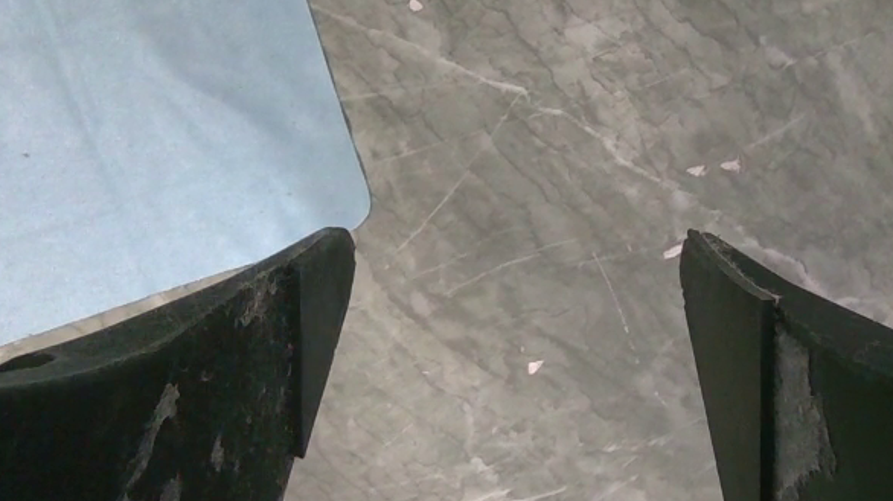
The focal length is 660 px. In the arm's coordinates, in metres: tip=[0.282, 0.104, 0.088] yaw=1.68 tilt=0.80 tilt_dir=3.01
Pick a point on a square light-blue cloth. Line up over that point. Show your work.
Square light-blue cloth: pixel (118, 148)
Spot straight below the gripper: (468, 195)
Error right in the picture ~ -0.108 m
Error up in the picture ~ 0.019 m
Picture right, in the arm's axes = (cos(yaw), sin(yaw)) = (cos(1.68), sin(1.68)) = (-0.109, 0.994)
Picture up, in the arm's axes = (-sin(yaw), cos(yaw)) = (-0.994, -0.109)
Move = error right * picture right + error up * picture up = -0.108 * (-0.109, 0.994) + 0.019 * (-0.994, -0.109) = (-0.007, -0.109) m
New position = tip + move = (0.282, 0.104) + (-0.007, -0.109) = (0.275, -0.005) m
Distance to move = sqrt((-0.007)**2 + (-0.109)**2) = 0.109 m
Lined up before the move (within 0.02 m)? 0.109 >= 0.02, so no
